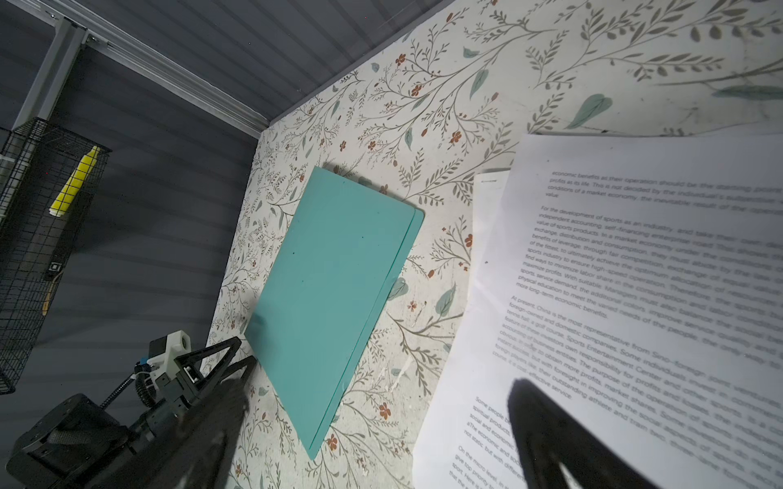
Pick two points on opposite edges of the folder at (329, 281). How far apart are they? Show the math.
Physical span ≈ 30.9 cm
Edge pixels: (279, 398), (370, 189)
Apparent span = sqrt((370 - 279)^2 + (398 - 189)^2) = 228 px
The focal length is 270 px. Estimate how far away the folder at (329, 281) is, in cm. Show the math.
Distance = focal length * physical span / apparent span = 270 * 30.9 / 228 = 36.6 cm
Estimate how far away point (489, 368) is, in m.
0.219
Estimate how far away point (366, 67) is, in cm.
46.3
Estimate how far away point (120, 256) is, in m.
0.579
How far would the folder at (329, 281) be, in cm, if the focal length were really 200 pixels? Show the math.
Distance = focal length * physical span / apparent span = 200 * 30.9 / 228 = 27.1 cm
